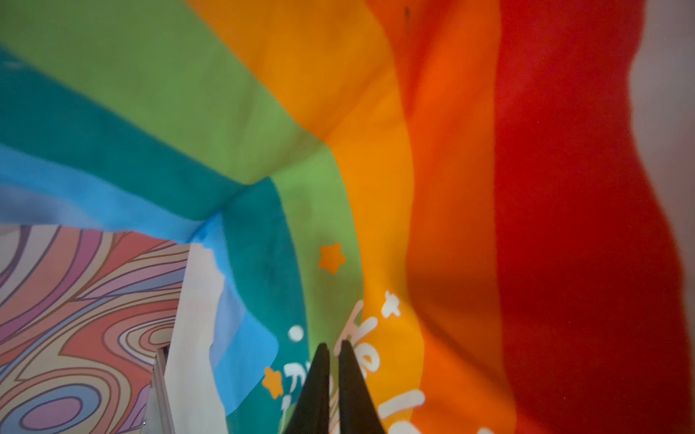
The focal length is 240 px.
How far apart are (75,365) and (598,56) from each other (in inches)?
27.67

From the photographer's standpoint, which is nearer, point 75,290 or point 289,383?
point 289,383

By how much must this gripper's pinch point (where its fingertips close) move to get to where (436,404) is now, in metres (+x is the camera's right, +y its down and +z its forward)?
(0.047, 0.034, 0.022)

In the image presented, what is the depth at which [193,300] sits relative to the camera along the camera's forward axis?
384 mm

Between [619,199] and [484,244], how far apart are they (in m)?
0.040

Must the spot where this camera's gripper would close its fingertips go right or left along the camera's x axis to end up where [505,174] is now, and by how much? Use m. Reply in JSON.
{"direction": "right", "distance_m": 0.063}

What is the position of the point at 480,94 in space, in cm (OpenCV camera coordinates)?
(5.6, -4.5, 9.6)

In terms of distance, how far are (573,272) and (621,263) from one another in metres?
0.011

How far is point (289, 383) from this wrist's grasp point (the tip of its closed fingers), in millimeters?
111

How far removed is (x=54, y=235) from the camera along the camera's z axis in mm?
360

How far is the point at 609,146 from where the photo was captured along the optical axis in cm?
7.5

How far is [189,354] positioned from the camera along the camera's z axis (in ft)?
1.214

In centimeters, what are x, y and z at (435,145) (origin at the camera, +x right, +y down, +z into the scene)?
(4.2, -2.9, 10.6)

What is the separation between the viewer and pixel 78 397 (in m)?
0.437

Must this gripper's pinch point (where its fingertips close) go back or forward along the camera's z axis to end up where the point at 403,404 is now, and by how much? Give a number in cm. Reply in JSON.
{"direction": "forward", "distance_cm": 3.3}

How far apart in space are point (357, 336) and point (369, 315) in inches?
0.64

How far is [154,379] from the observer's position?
497mm

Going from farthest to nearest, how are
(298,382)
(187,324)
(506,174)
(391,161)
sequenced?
(187,324), (391,161), (506,174), (298,382)

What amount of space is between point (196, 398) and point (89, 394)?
12.02 inches

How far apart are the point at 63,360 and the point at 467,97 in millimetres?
659

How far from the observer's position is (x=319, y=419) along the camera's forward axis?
64 millimetres

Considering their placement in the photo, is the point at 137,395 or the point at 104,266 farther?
the point at 137,395

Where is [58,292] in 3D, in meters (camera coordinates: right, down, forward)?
(-0.441, 0.111, 0.382)

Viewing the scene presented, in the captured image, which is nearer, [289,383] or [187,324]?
[289,383]

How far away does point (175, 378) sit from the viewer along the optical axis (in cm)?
40.3

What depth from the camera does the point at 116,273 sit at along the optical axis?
0.429 meters

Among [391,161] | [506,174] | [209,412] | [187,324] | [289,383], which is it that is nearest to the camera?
[506,174]
